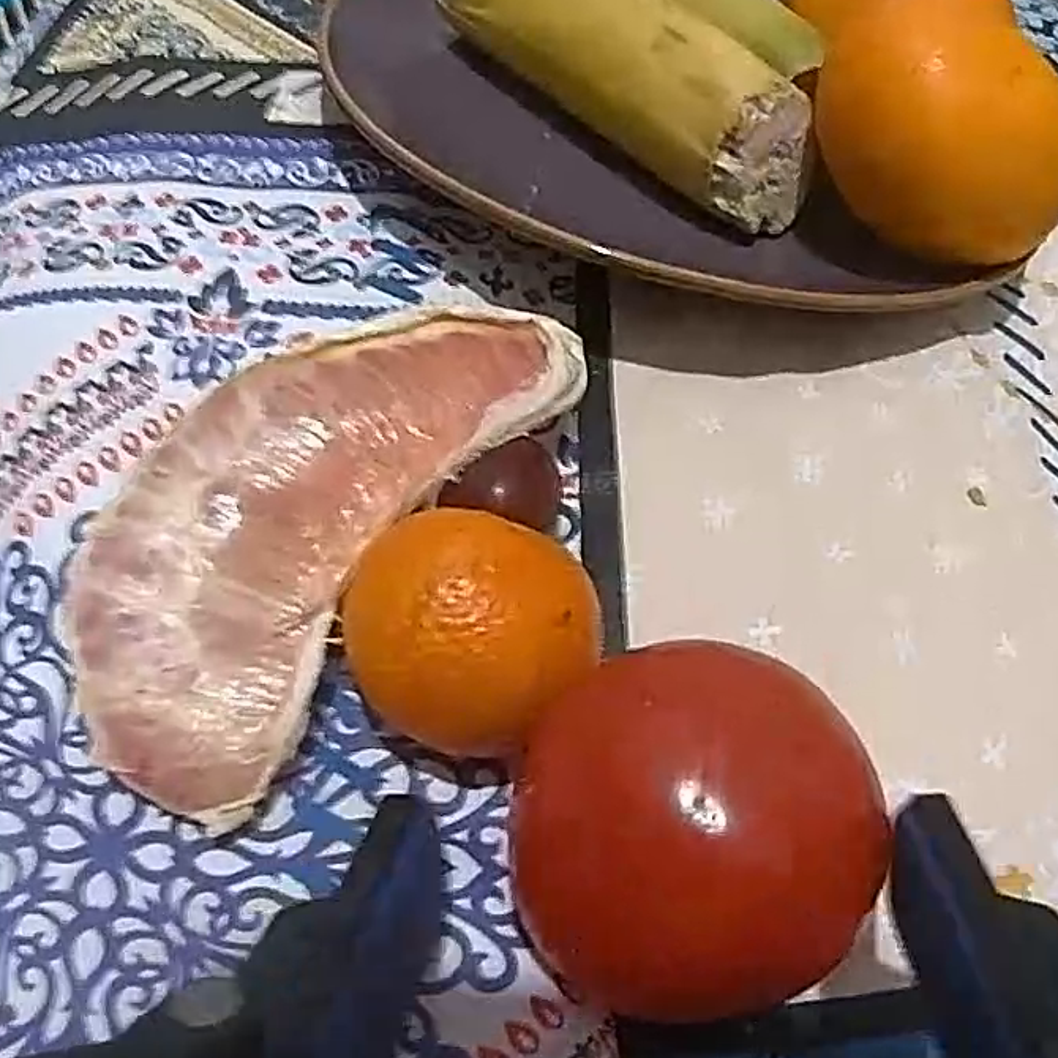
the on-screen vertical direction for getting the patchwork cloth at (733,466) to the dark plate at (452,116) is up
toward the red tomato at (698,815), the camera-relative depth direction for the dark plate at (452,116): closer
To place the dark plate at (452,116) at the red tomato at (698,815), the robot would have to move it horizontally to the right in the image.
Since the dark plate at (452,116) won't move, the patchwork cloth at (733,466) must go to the left in the image to meet it.
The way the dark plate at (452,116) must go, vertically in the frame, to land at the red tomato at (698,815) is down.
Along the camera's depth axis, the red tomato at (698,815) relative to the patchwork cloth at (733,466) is closer.
